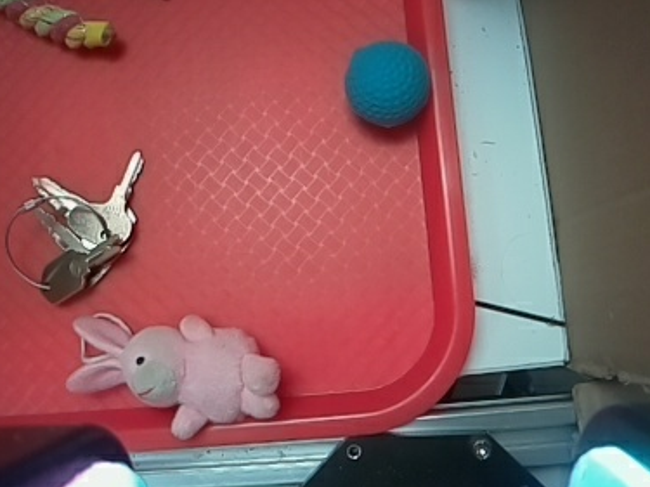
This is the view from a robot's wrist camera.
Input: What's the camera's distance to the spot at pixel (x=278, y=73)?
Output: about 11.9 inches
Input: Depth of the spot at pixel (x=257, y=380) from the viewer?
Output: about 10.0 inches
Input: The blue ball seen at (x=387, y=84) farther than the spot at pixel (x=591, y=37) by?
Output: about 1.8 inches
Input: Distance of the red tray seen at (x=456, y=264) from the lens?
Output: about 10.9 inches
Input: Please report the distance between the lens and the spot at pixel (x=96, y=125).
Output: about 12.0 inches
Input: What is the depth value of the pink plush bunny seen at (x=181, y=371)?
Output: about 10.4 inches
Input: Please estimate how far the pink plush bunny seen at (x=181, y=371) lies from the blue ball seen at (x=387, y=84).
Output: about 6.5 inches
